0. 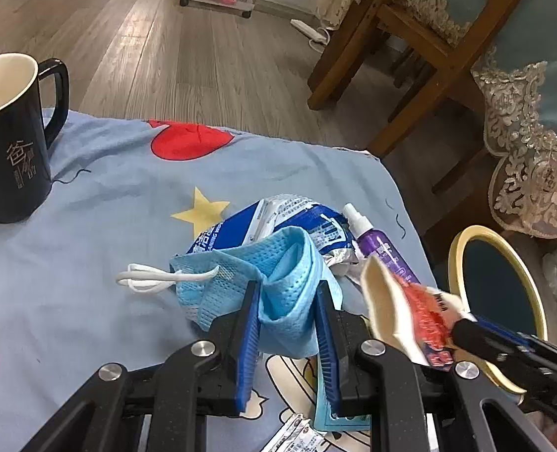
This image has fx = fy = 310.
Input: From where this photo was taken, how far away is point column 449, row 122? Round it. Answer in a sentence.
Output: The camera is 55 inches from point column 449, row 122.
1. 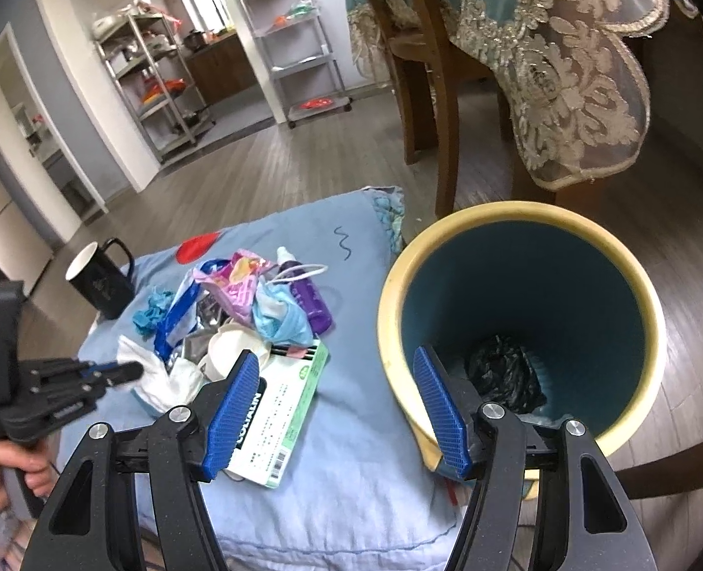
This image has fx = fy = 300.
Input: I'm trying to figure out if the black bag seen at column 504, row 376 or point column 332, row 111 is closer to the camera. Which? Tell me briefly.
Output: The black bag seen at column 504, row 376.
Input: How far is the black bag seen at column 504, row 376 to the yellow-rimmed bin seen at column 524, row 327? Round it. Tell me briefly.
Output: 3 inches
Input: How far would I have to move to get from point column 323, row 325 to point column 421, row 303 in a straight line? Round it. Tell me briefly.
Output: Straight line: 4 inches.
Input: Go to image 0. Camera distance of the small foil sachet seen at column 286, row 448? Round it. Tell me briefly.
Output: Roughly 7 inches from the viewpoint.
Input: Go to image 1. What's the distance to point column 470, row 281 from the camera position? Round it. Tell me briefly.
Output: Depth: 13 inches.
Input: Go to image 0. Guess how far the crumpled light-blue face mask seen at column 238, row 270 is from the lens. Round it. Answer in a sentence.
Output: I'd say 5 inches.
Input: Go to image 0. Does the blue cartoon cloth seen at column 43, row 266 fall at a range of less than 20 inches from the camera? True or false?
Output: true
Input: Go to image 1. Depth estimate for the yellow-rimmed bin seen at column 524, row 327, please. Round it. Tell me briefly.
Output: Estimated at 15 inches.
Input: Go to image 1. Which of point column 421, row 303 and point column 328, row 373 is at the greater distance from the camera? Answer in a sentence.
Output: Point column 421, row 303 lies farther out.
